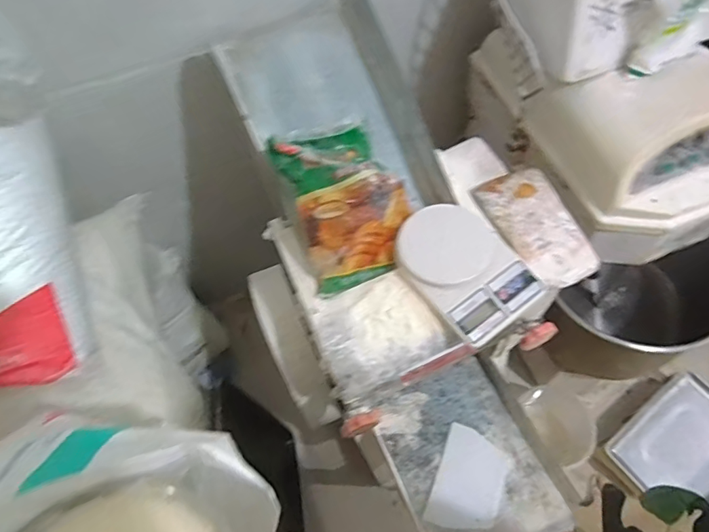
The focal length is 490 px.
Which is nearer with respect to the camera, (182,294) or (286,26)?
(286,26)

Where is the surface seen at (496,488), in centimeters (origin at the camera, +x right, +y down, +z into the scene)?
(27.6, 43.3, 94.4)

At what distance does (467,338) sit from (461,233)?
0.17 meters

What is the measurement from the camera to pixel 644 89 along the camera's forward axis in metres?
0.78

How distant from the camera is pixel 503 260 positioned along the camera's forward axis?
73.7 centimetres

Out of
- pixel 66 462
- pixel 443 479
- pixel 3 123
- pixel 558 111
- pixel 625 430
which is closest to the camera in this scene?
pixel 66 462

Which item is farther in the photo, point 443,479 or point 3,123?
point 443,479

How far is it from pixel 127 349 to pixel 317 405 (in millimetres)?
361

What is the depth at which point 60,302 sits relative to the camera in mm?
812

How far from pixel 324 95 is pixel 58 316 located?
57.6 centimetres

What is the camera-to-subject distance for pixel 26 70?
68.3 centimetres

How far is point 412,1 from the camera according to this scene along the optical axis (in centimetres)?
113.7

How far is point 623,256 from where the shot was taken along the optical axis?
0.90m

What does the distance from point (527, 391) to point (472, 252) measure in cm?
74.3

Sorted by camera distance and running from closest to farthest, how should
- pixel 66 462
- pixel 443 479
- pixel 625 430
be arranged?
1. pixel 66 462
2. pixel 443 479
3. pixel 625 430

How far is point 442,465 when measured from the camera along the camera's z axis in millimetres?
980

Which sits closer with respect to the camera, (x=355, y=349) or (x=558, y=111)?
(x=355, y=349)

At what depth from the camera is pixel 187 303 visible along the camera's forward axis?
4.425ft

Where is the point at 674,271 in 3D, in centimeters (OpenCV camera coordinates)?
(80.3, 1.3, 119.7)

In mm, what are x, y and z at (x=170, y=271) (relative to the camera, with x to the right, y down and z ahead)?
(-470, 13, 1293)

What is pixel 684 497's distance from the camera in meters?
0.30

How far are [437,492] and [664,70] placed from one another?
85.8 cm

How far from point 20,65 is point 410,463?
35.97 inches
